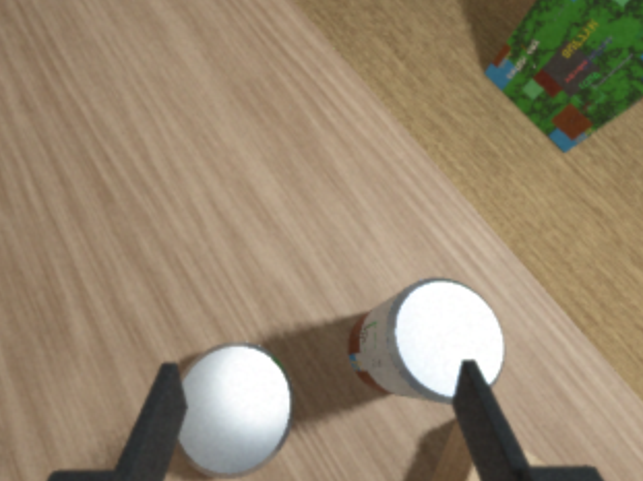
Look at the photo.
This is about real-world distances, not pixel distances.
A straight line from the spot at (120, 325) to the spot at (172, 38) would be 31 cm long.
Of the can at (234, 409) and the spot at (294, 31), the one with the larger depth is the spot at (294, 31).
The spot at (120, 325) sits 30 cm from the camera.
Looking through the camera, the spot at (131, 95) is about 37 cm away.
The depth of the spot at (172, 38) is 40 cm.
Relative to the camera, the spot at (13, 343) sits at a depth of 29 cm.
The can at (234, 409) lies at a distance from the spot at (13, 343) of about 18 cm.
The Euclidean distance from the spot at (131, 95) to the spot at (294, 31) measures 20 cm.
